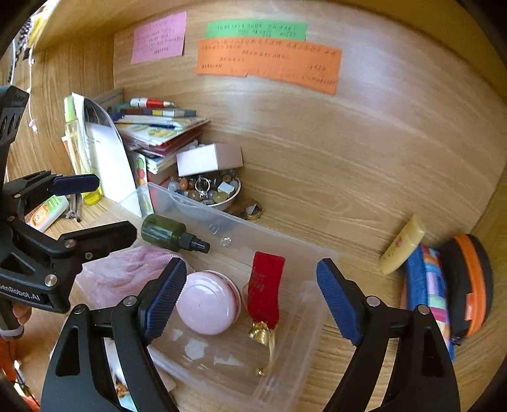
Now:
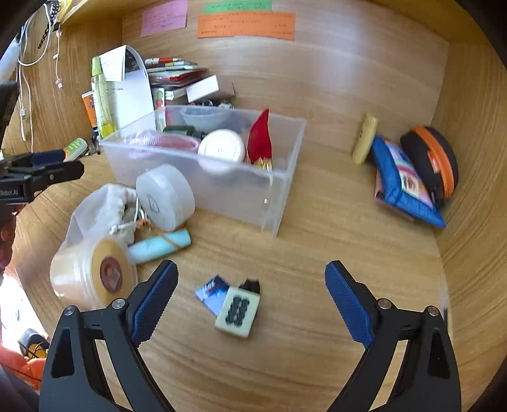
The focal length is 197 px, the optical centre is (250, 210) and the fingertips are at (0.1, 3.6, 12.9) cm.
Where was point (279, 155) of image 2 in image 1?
[291, 282]
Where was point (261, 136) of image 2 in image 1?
[266, 299]
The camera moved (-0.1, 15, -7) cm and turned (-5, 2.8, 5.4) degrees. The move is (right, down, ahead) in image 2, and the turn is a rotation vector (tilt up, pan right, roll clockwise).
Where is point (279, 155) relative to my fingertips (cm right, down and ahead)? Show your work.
Same point in image 1: (291, 282)
Lens distortion: small
Corrected for the turn = (291, 282) rotated by (5, -2.8, -5.4) degrees = (286, 259)
Parallax in y = 259 - 155 = 104 px
Pixels from centre = 259 - 210 = 49 px
Depth = (focal length · move down - pixels from centre · move ahead) / parallax = (197 · 15 - 49 · (-7)) / 104 = (2955 - (-343)) / 104 = 3298 / 104 = 31.7 cm
Right of the camera ≈ 4.9 cm
Down from the camera ≈ -9.3 cm
Offset = (right, down, depth) - fingertips = (4.9, -9.3, 31.7) - (0.1, 3.6, 12.9) = (4.8, -12.9, 18.8) cm
Would the fingertips close on that exact spot? no
